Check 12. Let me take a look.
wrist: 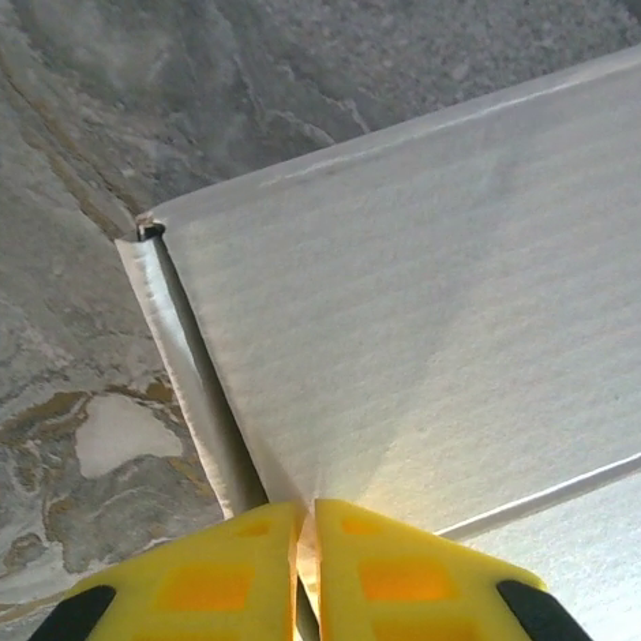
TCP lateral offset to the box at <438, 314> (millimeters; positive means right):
26
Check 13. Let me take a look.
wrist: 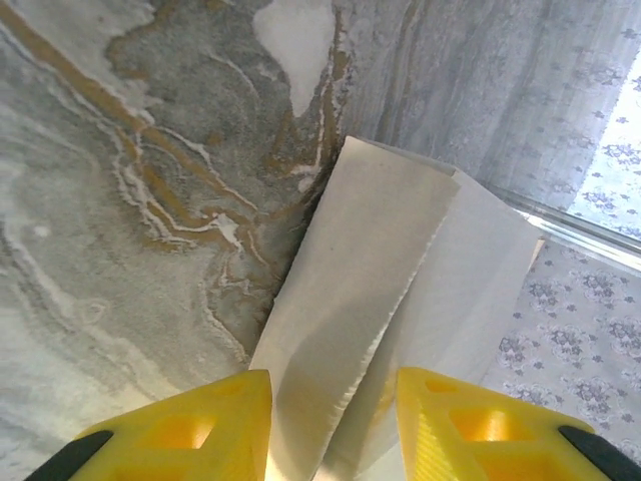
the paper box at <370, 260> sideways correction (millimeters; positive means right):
8
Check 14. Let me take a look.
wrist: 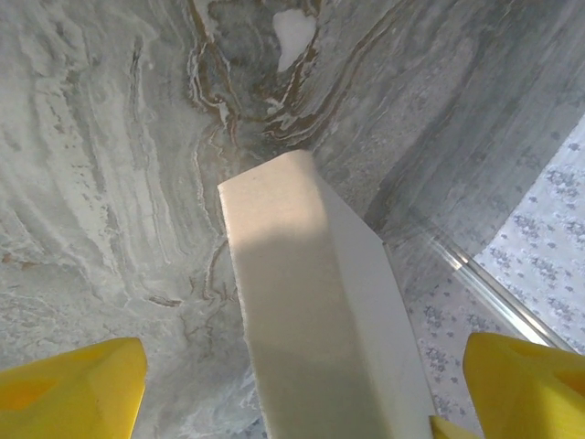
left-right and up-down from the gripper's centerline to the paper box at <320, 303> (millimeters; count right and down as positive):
[5, -13]
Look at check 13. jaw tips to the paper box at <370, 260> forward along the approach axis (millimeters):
6
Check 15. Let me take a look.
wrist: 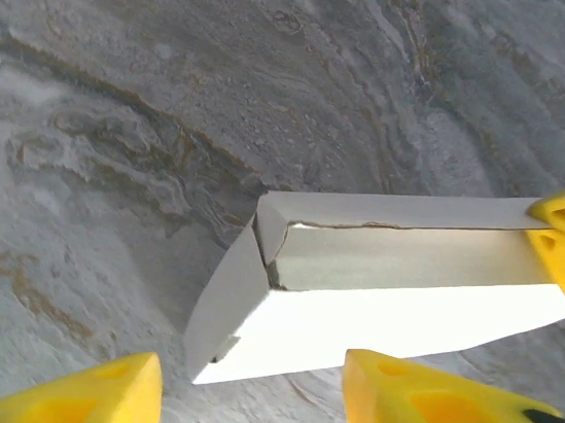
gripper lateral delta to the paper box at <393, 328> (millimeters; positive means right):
64
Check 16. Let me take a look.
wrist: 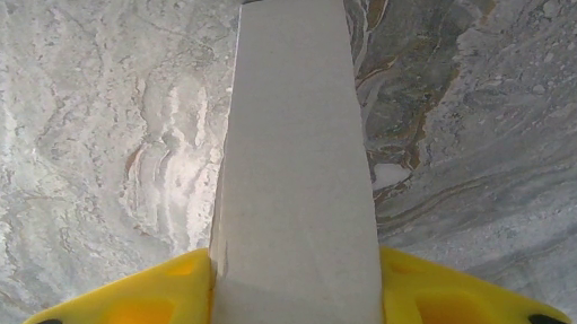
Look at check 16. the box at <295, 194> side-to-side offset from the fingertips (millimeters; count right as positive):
1
